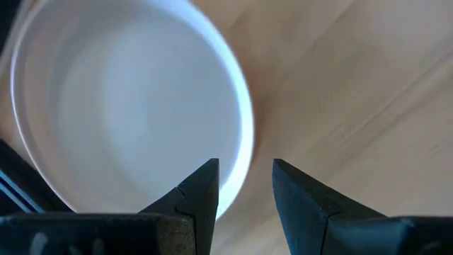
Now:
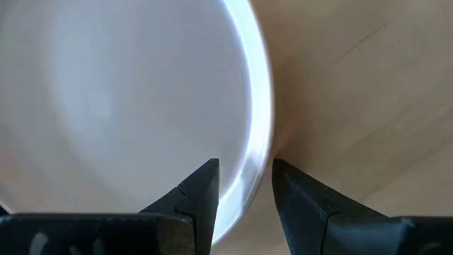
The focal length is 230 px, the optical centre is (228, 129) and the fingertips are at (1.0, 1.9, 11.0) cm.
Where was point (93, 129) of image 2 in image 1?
[133, 143]
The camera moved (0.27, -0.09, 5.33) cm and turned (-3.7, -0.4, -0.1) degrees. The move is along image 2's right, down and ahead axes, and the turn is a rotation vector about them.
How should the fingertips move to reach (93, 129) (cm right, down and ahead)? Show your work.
In image 1: (133, 143)
Lens distortion: small
With the camera's turn undone = (133, 143) rotated by (3.7, 0.4, 0.1) degrees = (135, 128)
Parallax in x = 135 - 93 = 42 px
Pixels from centre = 135 - 228 = -93 px
Depth = (focal length × move right - pixels from centre × move ahead) / parallax = (230 × 0.27 - (-93) × 5.33) / 42 = (62.1 - (-495.69)) / 42 = 557.79 / 42 = 13.3 cm
Right of the camera = (x - centre x) × depth / focal length = (93 - 228) × 13.3 / 230 = -7.8 cm
Down from the camera = (y - centre y) × depth / focal length = (129 - 129) × 13.3 / 230 = 0.0 cm
From the fingertips = (right, down, depth) - fingertips = (-7.8, 0.0, 13.3) - (1.0, 1.9, 11.0) = (-8.8, -1.9, 2.3) cm
Would the fingertips close on that exact spot? no
